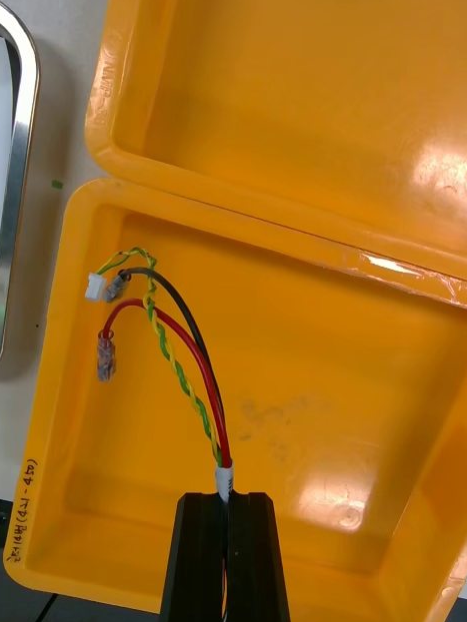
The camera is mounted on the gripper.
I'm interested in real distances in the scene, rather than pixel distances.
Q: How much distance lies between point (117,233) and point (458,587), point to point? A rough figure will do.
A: About 37 centimetres apart.
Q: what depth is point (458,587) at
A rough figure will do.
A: Around 30 centimetres.
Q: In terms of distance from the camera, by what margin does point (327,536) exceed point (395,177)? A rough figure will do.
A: Point (327,536) is 8 centimetres farther back.
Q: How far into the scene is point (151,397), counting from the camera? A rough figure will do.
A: About 33 centimetres from the camera.
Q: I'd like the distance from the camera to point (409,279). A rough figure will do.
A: About 24 centimetres.
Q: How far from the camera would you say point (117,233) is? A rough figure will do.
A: Close to 29 centimetres.
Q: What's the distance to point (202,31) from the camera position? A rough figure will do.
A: Roughly 26 centimetres from the viewpoint.
